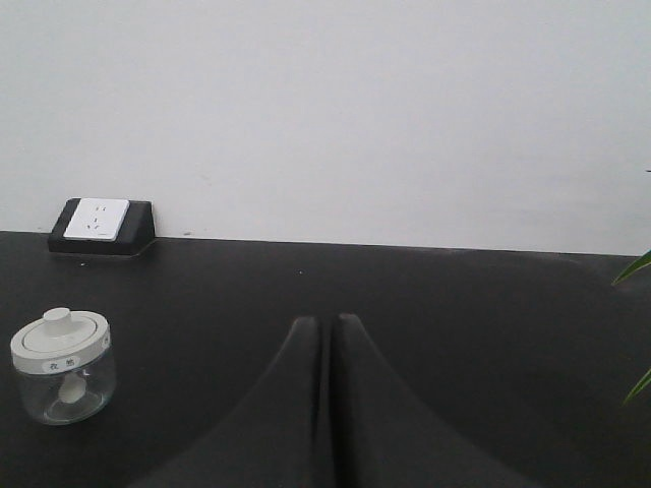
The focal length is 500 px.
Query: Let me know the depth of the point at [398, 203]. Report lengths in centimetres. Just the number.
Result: 86.9
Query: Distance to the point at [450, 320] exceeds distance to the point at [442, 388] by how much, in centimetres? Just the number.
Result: 13.1
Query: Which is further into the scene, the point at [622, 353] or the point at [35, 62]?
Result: point at [35, 62]
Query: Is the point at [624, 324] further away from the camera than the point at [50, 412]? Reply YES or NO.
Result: YES
